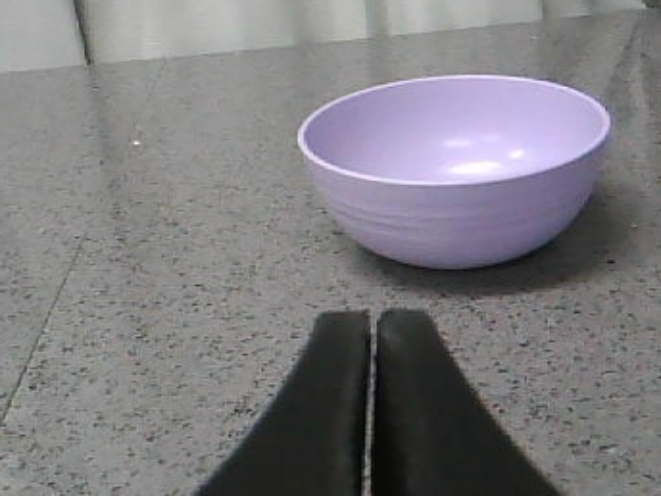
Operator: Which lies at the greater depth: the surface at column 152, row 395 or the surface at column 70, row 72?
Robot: the surface at column 70, row 72
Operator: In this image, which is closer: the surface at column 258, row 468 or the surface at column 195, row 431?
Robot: the surface at column 258, row 468
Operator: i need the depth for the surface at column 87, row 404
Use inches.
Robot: 14.2 inches
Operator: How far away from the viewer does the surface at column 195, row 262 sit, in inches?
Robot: 17.8 inches
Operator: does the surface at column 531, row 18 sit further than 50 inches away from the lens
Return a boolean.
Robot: false
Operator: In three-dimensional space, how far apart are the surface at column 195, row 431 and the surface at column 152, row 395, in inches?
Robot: 1.2 inches
